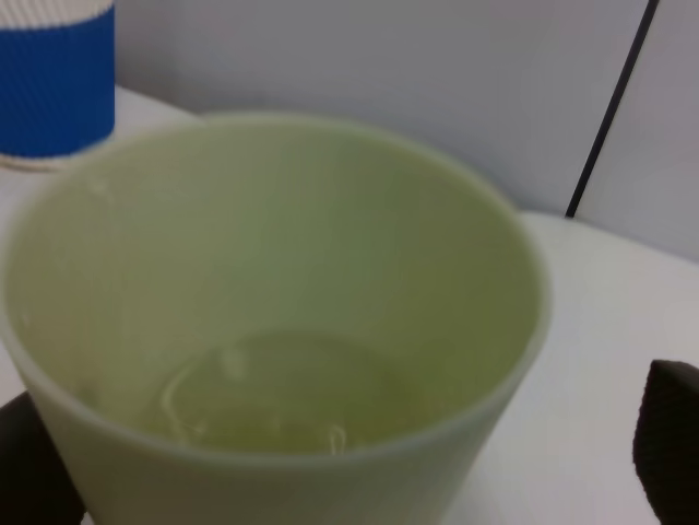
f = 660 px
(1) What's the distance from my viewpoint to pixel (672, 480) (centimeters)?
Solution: The depth is 11.2cm.
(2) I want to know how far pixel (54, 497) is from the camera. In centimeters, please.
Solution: Estimated at 10.6cm.
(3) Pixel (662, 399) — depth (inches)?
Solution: Roughly 4.5in.
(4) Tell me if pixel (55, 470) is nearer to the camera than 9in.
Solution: yes
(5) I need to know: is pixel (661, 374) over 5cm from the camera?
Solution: yes
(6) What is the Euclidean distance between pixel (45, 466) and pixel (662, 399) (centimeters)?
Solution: My estimate is 10.2cm.
